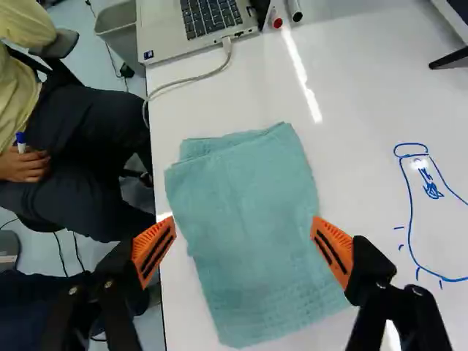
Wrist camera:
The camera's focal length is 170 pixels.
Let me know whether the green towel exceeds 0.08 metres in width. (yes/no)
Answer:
Yes.
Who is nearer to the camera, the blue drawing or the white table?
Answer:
The blue drawing.
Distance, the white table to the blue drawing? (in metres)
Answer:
0.209 metres.
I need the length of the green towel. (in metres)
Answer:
0.245 metres.
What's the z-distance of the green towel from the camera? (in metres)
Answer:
0.209 metres.
